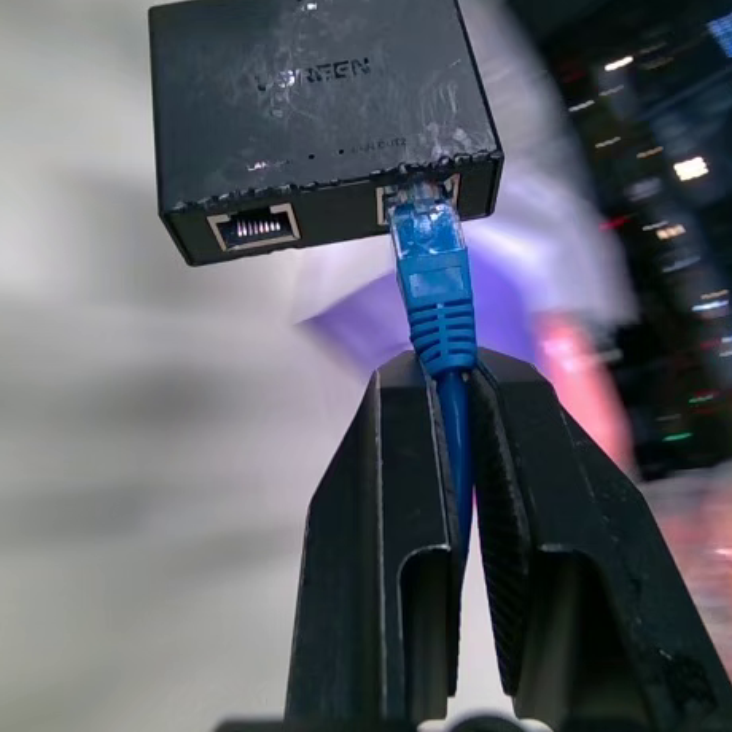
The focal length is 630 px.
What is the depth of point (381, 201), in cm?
10.3
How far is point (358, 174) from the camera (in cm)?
9.8
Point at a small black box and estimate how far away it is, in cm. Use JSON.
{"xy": [307, 99], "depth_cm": 10.4}
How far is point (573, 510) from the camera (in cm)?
6.3
